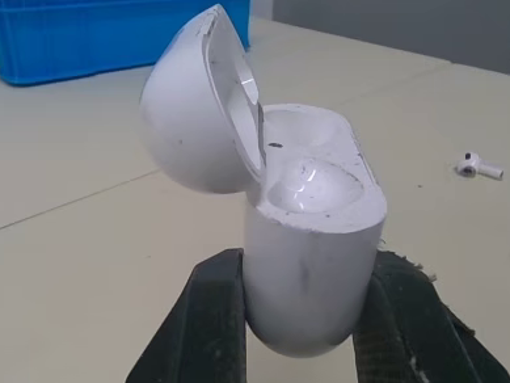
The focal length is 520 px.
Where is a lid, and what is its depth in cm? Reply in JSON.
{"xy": [201, 110], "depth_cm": 6.6}
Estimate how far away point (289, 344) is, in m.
0.081
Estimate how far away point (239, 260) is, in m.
0.086
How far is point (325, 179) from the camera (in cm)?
7.6
